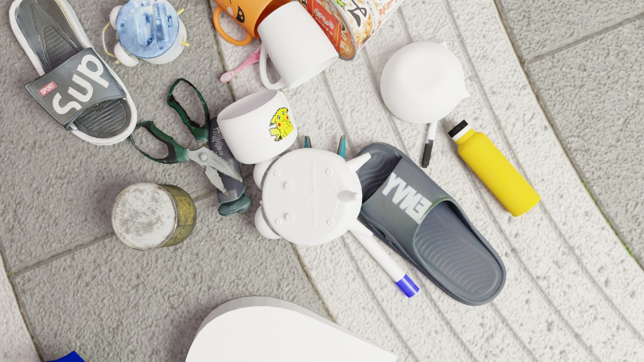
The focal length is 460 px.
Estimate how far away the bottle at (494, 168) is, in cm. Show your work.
Edges: (455, 125), (530, 209)
Real span across the line of sight ≈ 15.2 cm
Apparent span = sqrt((530 - 455)^2 + (209 - 125)^2) = 113 px
Distance from the camera = focal length * real span / apparent span = 460 * 15.2 / 113 = 61.9 cm
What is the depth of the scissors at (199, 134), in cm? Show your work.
Edges: (142, 122), (228, 196)
Real span across the line of sight ≈ 15.7 cm
Apparent span = sqrt((228 - 142)^2 + (196 - 122)^2) = 113 px
Distance from the camera = focal length * real span / apparent span = 460 * 15.7 / 113 = 63.9 cm
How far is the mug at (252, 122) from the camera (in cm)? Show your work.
Edges: (225, 142), (292, 111)
Real span across the line of sight ≈ 9.8 cm
Apparent span = sqrt((292 - 225)^2 + (142 - 111)^2) = 74 px
Distance from the camera = focal length * real span / apparent span = 460 * 9.8 / 74 = 60.9 cm
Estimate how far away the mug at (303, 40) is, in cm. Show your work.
Edges: (261, 80), (326, 34)
Real span across the line of sight ≈ 10.8 cm
Apparent span = sqrt((326 - 261)^2 + (80 - 34)^2) = 80 px
Distance from the camera = focal length * real span / apparent span = 460 * 10.8 / 80 = 62.1 cm
